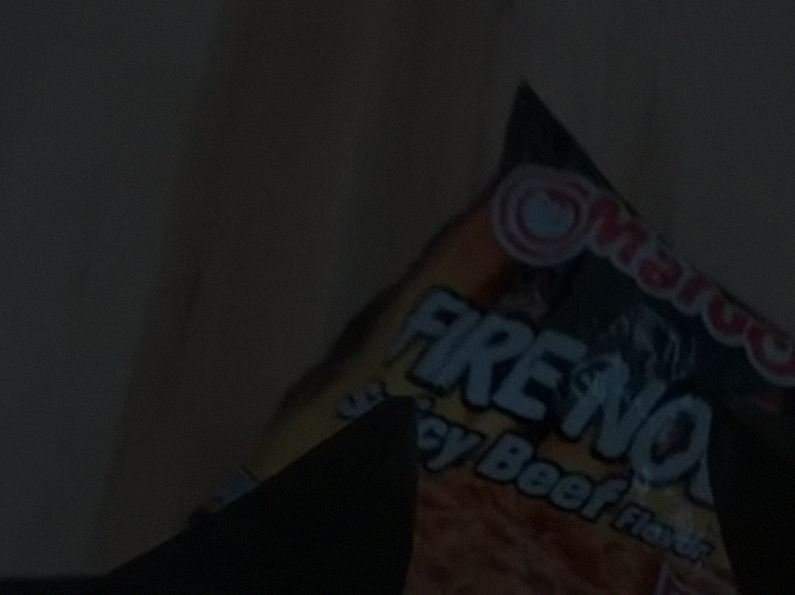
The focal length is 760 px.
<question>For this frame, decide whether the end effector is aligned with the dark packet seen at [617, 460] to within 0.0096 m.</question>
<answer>nope</answer>
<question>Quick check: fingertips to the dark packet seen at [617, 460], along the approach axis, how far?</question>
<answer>around 0.026 m</answer>
